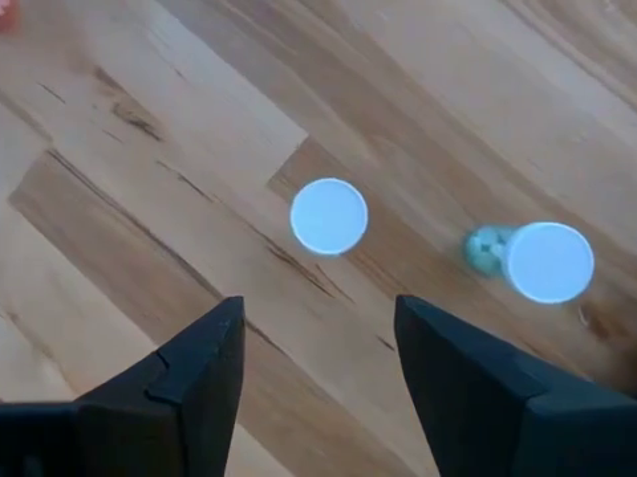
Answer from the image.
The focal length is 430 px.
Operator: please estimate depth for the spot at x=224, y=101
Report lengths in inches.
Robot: 8.3 in
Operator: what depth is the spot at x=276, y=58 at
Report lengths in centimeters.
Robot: 20.9 cm
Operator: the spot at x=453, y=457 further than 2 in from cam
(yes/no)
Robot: Yes
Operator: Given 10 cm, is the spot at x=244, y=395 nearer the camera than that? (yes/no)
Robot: No
